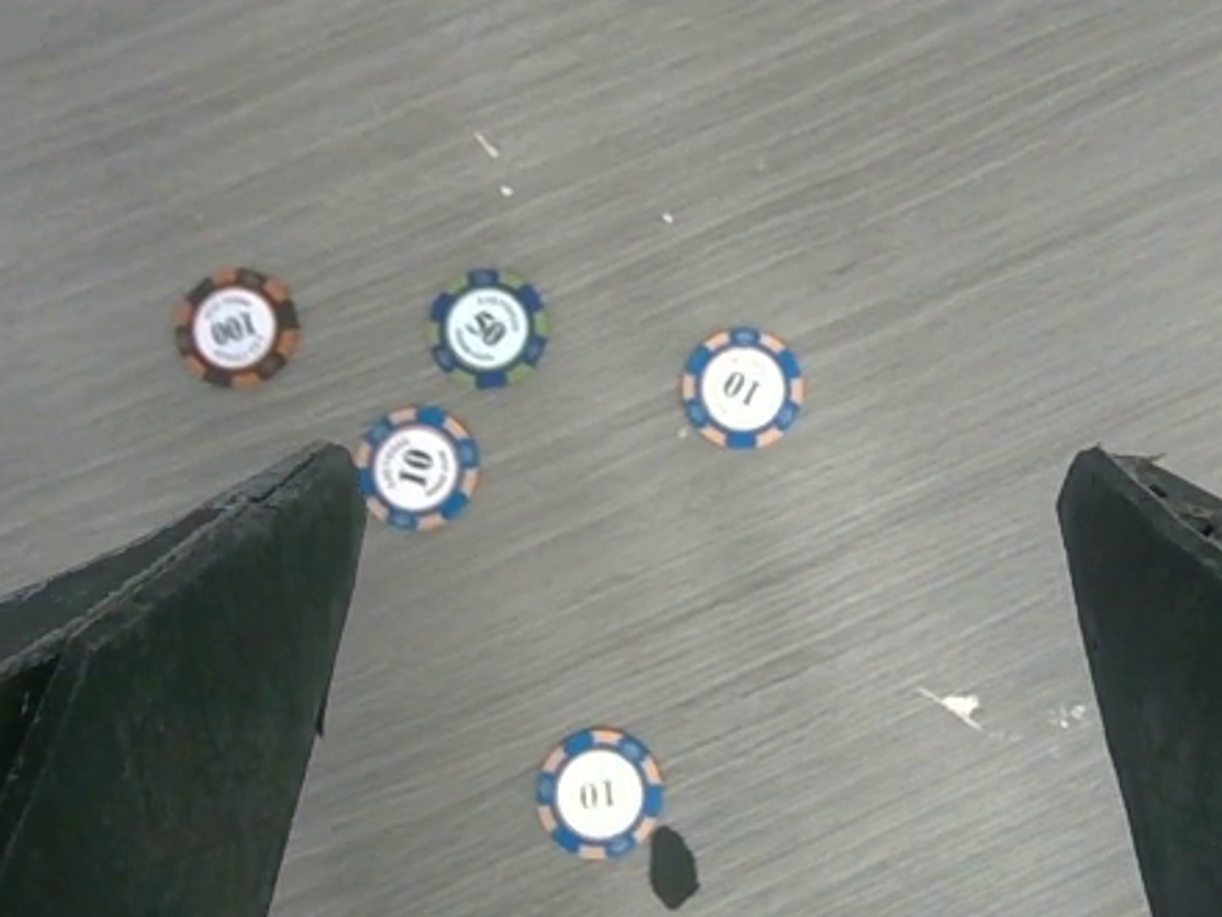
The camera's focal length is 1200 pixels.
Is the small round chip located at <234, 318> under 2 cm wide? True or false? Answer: False
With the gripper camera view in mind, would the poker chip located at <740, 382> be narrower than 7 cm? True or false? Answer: True
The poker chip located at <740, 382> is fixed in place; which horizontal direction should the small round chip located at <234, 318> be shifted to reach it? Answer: right
